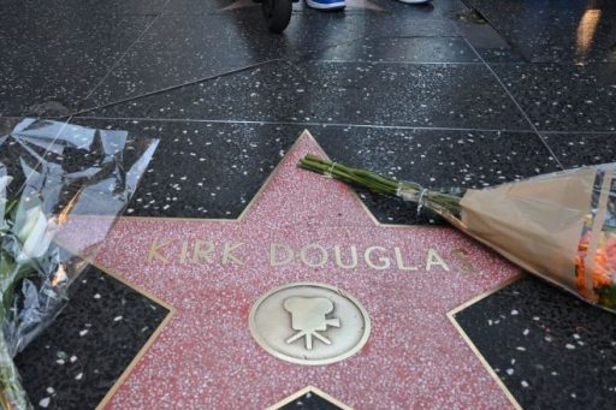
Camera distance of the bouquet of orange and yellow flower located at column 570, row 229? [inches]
41.3 inches
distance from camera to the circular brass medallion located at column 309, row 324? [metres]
1.043 metres
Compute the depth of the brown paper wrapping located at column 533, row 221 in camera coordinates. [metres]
1.098 metres
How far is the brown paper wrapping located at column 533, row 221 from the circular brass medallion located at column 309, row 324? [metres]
0.400 metres
